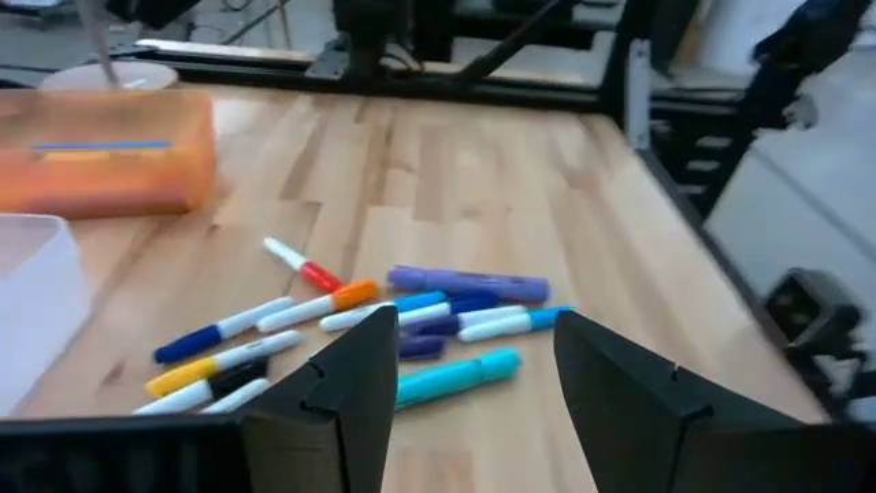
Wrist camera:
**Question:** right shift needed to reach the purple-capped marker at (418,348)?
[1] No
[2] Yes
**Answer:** 1

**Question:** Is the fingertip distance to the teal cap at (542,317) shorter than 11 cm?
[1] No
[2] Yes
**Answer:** 1

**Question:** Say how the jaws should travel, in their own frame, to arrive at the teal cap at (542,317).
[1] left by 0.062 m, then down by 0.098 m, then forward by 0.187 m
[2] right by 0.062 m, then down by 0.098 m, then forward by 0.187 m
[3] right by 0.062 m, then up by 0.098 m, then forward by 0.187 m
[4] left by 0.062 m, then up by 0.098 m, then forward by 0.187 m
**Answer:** 2

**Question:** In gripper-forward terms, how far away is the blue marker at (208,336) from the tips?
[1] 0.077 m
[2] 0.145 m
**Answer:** 2

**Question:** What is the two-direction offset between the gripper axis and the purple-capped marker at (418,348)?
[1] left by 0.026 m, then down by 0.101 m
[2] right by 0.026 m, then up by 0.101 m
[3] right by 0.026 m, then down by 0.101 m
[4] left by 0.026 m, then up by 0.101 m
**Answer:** 1

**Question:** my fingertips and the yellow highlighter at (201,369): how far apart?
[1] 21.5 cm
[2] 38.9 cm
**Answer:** 1

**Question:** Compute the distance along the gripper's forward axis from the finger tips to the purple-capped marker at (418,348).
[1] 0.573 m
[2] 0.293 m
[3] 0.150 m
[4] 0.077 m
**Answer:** 3

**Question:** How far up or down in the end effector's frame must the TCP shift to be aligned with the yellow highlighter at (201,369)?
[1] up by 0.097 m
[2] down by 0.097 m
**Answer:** 2

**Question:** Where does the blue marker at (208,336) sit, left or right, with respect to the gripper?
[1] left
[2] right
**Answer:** 1

